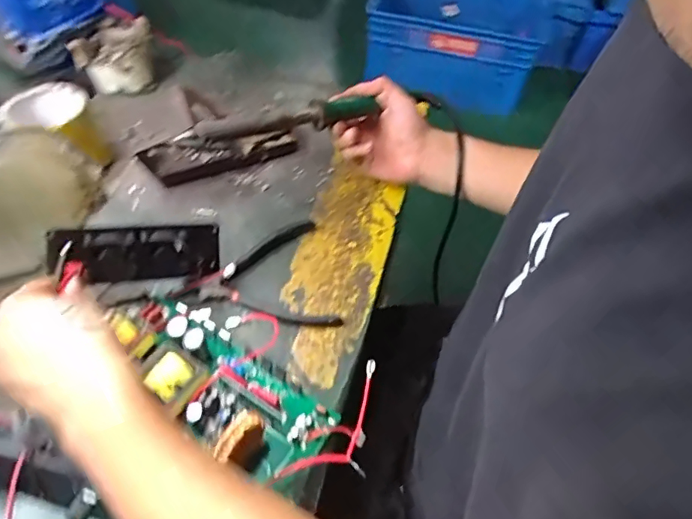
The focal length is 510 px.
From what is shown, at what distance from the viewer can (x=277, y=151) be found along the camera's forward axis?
23.06 inches

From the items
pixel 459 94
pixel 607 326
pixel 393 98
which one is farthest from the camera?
pixel 459 94

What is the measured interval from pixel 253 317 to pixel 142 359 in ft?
0.323

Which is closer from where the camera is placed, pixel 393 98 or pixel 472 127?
pixel 393 98

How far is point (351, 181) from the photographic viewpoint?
0.573 meters

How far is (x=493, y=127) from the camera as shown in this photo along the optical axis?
1.716 meters

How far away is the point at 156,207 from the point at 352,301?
0.230 meters

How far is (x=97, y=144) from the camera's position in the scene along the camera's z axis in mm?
539

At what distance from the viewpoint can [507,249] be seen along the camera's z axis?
1.043ft

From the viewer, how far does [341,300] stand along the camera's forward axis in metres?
0.480

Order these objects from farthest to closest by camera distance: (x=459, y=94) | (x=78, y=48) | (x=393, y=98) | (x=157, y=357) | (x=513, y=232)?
1. (x=459, y=94)
2. (x=78, y=48)
3. (x=393, y=98)
4. (x=157, y=357)
5. (x=513, y=232)

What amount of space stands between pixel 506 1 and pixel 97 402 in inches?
73.80

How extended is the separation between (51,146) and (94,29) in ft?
1.060

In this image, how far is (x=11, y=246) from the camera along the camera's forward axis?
45.3 centimetres

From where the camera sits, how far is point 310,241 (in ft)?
1.715

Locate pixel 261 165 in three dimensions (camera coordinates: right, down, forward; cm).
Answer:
(-9.6, -10.6, 57.8)

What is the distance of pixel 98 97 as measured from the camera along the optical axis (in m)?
0.608

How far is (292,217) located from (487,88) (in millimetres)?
1289

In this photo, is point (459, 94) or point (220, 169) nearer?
point (220, 169)

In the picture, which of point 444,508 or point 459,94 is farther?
point 459,94

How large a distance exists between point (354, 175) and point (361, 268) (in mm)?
127

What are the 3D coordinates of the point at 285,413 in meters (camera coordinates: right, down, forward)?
(-0.048, 0.122, 0.405)

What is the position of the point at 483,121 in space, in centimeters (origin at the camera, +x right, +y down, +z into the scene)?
(45.0, -45.2, 167.5)
